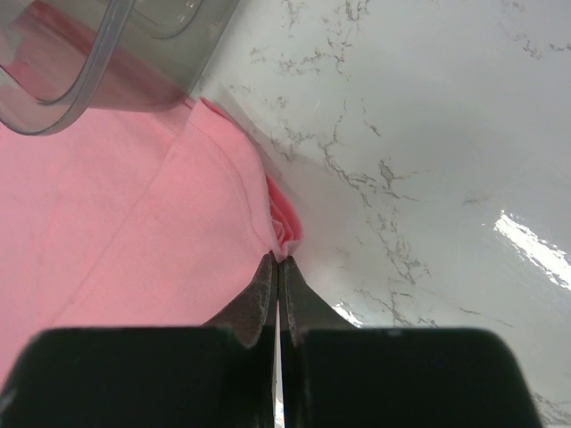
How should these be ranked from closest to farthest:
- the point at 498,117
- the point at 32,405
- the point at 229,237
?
the point at 32,405 → the point at 498,117 → the point at 229,237

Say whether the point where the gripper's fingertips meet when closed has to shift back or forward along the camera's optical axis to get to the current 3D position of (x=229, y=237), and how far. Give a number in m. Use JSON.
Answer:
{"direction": "forward", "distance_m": 0.052}

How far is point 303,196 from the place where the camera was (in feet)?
0.615

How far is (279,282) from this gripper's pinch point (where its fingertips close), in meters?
0.034

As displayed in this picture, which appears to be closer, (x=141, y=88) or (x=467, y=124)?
(x=467, y=124)

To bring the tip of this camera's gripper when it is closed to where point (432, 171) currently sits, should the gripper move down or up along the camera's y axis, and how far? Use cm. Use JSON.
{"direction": "up", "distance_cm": 4.1}

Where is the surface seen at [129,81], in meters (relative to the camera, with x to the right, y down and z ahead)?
(-0.080, -0.069, 0.180)

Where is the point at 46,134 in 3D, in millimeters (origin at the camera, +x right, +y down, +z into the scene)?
(-95, -32, 139)

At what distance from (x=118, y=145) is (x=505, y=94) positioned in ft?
0.754

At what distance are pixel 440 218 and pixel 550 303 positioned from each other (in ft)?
0.178

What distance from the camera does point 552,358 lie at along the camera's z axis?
0.143 meters

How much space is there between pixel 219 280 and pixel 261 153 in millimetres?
79

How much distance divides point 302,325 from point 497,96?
13.5 centimetres

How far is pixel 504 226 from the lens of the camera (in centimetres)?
14.8

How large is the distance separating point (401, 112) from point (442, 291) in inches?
3.36

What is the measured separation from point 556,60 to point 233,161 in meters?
0.152

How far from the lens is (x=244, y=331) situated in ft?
0.242

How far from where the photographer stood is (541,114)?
5.55 inches

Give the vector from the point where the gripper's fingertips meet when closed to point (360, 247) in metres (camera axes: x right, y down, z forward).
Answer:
(0.041, -0.004, 0.026)

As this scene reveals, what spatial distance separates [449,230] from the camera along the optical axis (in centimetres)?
15.8

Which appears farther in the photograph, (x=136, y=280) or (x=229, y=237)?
(x=136, y=280)

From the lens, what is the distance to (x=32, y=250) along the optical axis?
0.966 feet

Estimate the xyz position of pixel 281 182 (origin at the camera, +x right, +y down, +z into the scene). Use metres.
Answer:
(-0.001, -0.018, 0.193)

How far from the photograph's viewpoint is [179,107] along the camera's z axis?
0.216 metres

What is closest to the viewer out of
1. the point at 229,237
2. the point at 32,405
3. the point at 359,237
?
the point at 32,405

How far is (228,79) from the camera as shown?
0.205 meters
